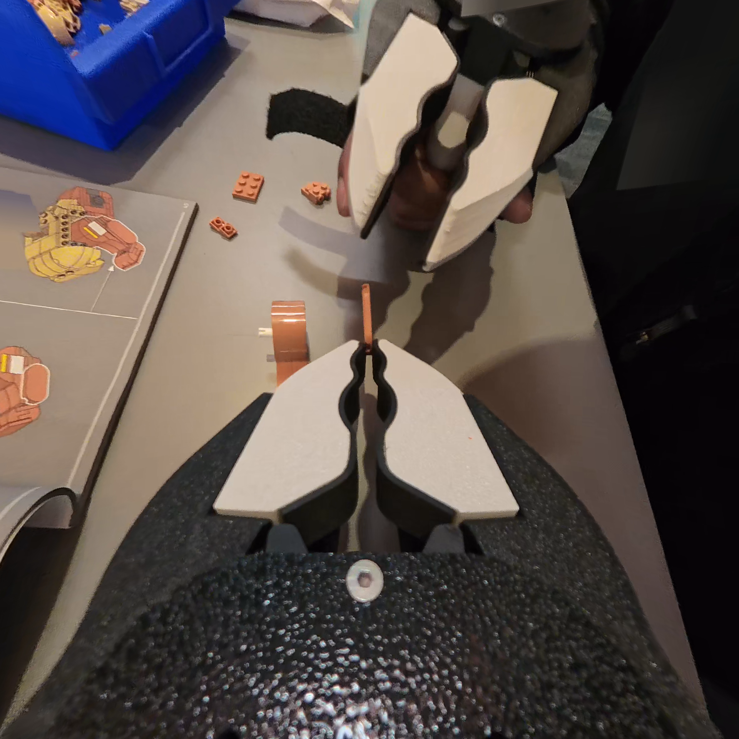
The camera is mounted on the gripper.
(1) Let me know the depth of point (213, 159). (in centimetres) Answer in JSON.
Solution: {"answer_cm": 23}
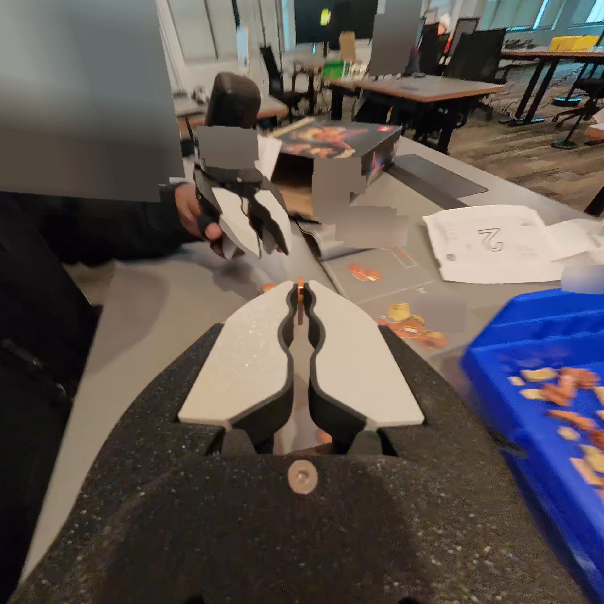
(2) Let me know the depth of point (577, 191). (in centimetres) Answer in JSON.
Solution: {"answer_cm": 218}
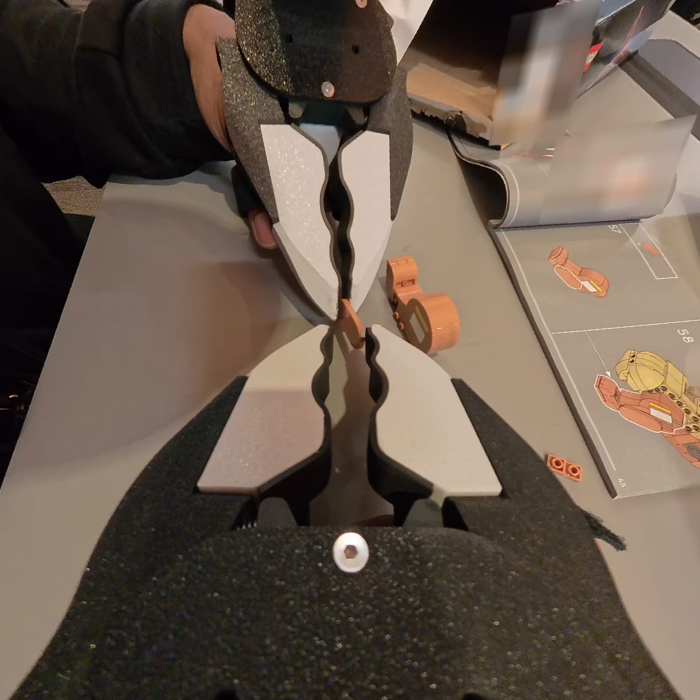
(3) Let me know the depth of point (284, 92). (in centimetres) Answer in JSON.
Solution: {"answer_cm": 13}
